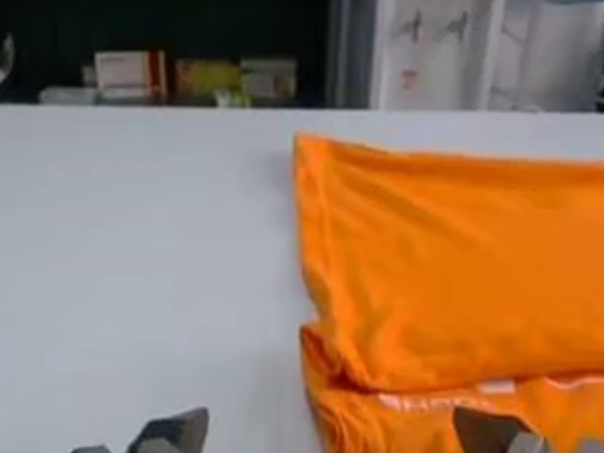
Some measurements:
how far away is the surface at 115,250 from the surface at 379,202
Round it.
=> 18 cm
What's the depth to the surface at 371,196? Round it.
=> 46 cm
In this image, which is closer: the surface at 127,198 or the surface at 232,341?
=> the surface at 232,341
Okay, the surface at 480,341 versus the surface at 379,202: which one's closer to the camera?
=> the surface at 480,341
